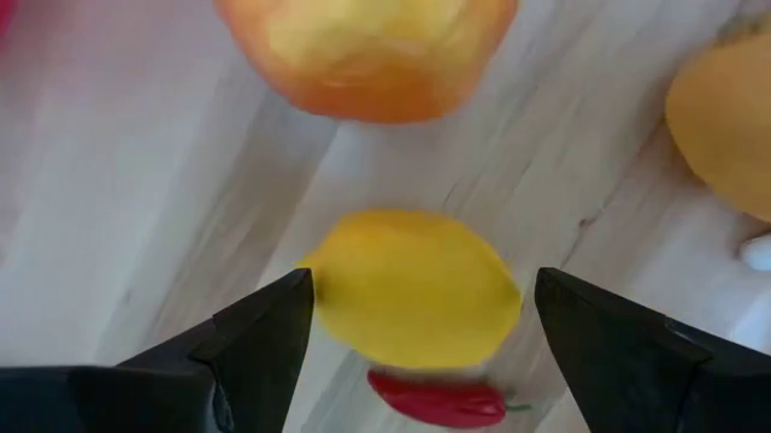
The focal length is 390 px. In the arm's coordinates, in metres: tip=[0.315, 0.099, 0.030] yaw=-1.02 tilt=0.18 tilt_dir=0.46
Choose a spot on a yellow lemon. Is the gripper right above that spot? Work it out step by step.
Yellow lemon: at (416, 286)
Going straight down, the gripper lands at: (425, 288)
Gap right in the picture ≈ -0.003 m
Gap up in the picture ≈ 0.002 m
Picture right, in the arm's axes = (cos(yaw), sin(yaw)) = (cos(-1.02), sin(-1.02)) = (0.523, -0.852)
Picture up, in the arm's axes = (-sin(yaw), cos(yaw)) = (0.852, 0.523)
Move = gap right × picture right + gap up × picture up = -0.003 × (0.523, -0.852) + 0.002 × (0.852, 0.523) = (0.000, 0.004) m
Target = tip + move = (0.315, 0.099) + (0.000, 0.004) = (0.315, 0.103) m
Distance to move = √(0.000² + 0.004²) = 0.004 m
Lined up (within 0.02 m)? 0.004 < 0.02, so yes
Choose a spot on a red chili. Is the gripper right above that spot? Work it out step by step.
Red chili: at (440, 401)
Going straight down, the gripper lands at: (425, 288)
Gap right in the picture ≈ 0.011 m
Gap up in the picture ≈ -0.059 m
Picture right, in the arm's axes = (cos(yaw), sin(yaw)) = (cos(-1.02), sin(-1.02)) = (0.523, -0.852)
Picture up, in the arm's axes = (-sin(yaw), cos(yaw)) = (0.852, 0.523)
Move = gap right × picture right + gap up × picture up = 0.011 × (0.523, -0.852) + (-0.059) × (0.852, 0.523) = (-0.045, -0.040) m
Target = tip + move = (0.315, 0.099) + (-0.045, -0.040) = (0.270, 0.059) m
Distance to move = √((-0.045)² + (-0.040)²) = 0.060 m
Lined up (within 0.02 m)? 0.060 ≥ 0.02, so no
